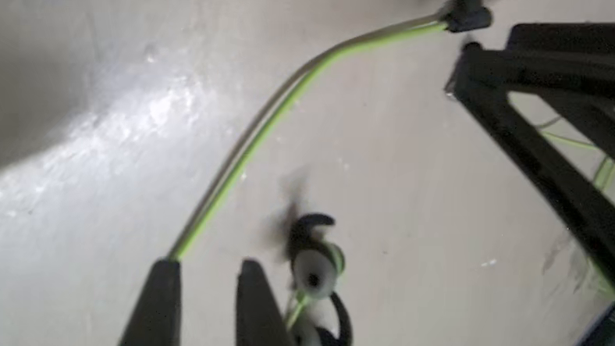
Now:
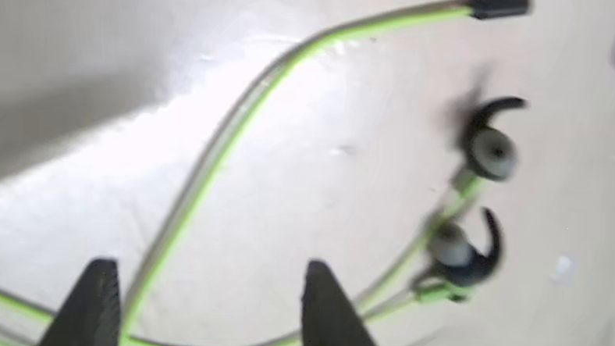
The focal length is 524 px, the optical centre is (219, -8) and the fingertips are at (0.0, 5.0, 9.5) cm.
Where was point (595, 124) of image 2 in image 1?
[463, 236]
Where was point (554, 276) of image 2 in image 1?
out of view
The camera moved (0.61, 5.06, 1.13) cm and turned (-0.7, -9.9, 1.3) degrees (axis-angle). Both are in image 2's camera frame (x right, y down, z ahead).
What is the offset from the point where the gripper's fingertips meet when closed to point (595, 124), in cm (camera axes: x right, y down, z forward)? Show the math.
Same point in image 1: (463, 236)
Lens distortion: small
Corrected for the turn = (463, 236) rotated by (0.7, 9.9, -1.3) degrees = (588, 246)
Parallax in y = 246 - 124 = 122 px
Pixels from centre = 246 - (-8) = 254 px
Depth = (focal length * move down - pixels from centre * move ahead) / parallax = (524 * 5.06 - 254 * 1.13) / 122 = (2651.44 - 287.02) / 122 = 2364.42 / 122 = 19.4 cm
Right of the camera ~ 14.0 cm
Down from the camera ~ 4.6 cm
From the fingertips = (right, down, depth) - fingertips = (14.0, 4.6, 19.4) - (0.0, 5.0, 9.5) = (14.0, -0.4, 9.9) cm
If I closed now, would that point be between the fingertips? no
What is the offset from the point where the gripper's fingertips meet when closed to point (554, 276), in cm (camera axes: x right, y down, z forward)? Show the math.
Same point in image 1: out of view, so can't triangulate
Estimated depth ~ 21.1 cm
Right of the camera ~ 13.6 cm
Down from the camera ~ 10.7 cm
From the fingertips = (right, down, depth) - fingertips = (13.6, 10.7, 21.1) - (0.0, 5.0, 9.5) = (13.6, 5.7, 11.6) cm
If I closed now, would that point be between the fingertips? no
